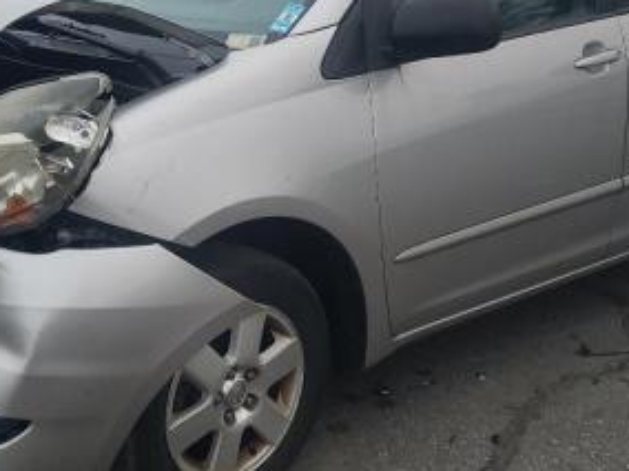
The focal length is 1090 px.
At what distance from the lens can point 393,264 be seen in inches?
115

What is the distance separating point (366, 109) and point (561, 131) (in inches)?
31.1

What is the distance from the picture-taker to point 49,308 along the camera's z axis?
218 centimetres

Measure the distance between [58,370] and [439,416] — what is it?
4.74 ft

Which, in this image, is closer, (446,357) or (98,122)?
(98,122)

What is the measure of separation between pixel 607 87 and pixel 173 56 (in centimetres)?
151

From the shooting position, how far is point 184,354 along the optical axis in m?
2.42

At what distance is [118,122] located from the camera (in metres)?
2.40

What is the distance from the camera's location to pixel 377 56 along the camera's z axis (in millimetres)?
2848

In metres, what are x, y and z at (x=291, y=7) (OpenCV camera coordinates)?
(-0.06, -0.61, 2.85)

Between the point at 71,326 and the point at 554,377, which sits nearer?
the point at 71,326

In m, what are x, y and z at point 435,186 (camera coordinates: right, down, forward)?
(0.33, -0.13, 2.97)

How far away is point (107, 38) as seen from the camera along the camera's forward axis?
2.62m

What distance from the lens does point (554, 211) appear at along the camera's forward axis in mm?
3379

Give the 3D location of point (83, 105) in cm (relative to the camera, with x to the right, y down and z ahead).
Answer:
(-51, -29, 238)

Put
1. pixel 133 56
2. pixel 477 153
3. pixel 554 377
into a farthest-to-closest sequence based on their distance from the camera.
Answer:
pixel 554 377 → pixel 477 153 → pixel 133 56

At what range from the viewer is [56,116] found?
234 centimetres

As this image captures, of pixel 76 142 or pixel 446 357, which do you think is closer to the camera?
pixel 76 142

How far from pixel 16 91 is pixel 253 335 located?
0.79m

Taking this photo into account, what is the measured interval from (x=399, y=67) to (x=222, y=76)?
550mm

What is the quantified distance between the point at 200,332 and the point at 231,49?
2.45ft

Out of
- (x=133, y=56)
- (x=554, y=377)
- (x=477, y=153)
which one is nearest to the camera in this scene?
(x=133, y=56)

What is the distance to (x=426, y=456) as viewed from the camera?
3.09 meters
